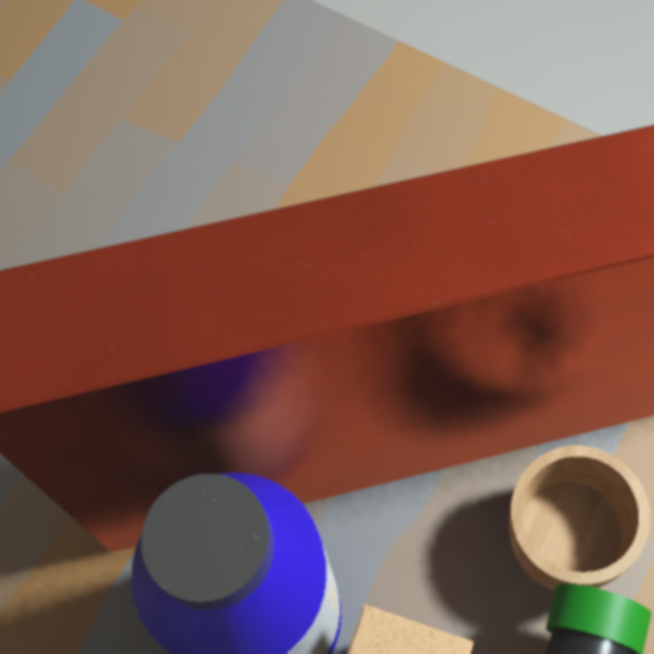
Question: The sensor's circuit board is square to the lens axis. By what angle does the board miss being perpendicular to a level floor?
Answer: 68 degrees

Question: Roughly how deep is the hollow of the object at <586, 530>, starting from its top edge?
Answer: 27 mm

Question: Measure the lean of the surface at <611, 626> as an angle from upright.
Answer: 80 degrees

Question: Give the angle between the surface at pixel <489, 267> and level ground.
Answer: 0 degrees

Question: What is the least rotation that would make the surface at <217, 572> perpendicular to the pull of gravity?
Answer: 0 degrees

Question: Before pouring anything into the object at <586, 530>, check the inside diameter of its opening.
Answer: 37 mm

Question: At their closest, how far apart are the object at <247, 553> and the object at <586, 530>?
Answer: 58 mm

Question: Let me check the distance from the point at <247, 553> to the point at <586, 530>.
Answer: 157 mm

